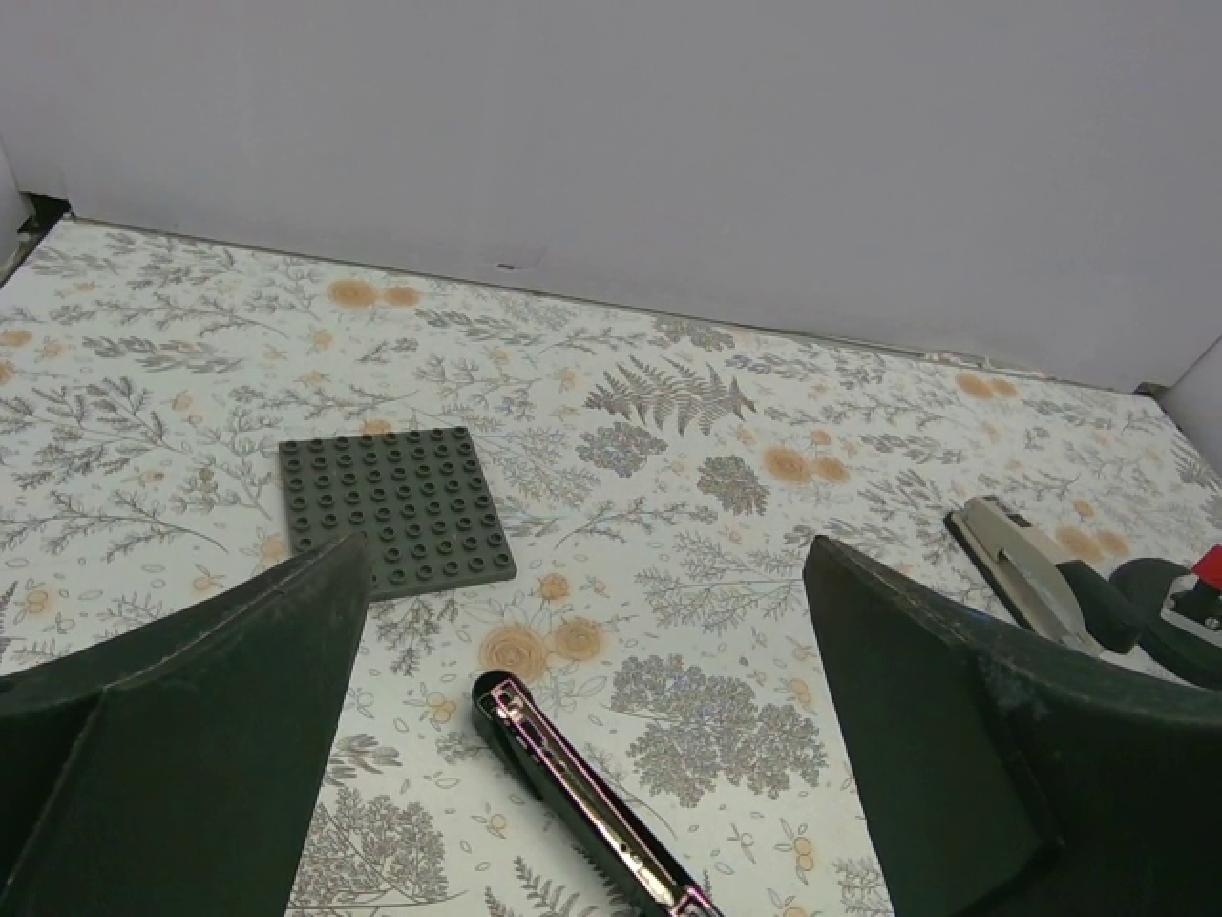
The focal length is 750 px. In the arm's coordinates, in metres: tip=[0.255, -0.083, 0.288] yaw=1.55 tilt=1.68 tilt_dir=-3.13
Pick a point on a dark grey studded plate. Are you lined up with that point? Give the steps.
Dark grey studded plate: at (405, 488)
Going straight down, the gripper lands: below the picture
Error right in the picture ≈ -0.059 m
Error up in the picture ≈ 0.243 m
Picture right, in the arm's axes = (cos(yaw), sin(yaw)) = (cos(1.55), sin(1.55)) = (0.021, 1.000)
Picture up, in the arm's axes = (-sin(yaw), cos(yaw)) = (-1.000, 0.021)
Move = error right × picture right + error up × picture up = -0.059 × (0.021, 1.000) + 0.243 × (-1.000, 0.021) = (-0.244, -0.054) m
Target = tip + move = (0.255, -0.083) + (-0.244, -0.054) = (0.011, -0.137) m
Distance to move = √((-0.244)² + (-0.054)²) = 0.250 m
Lined up (within 0.02 m)? 0.250 ≥ 0.02, so no
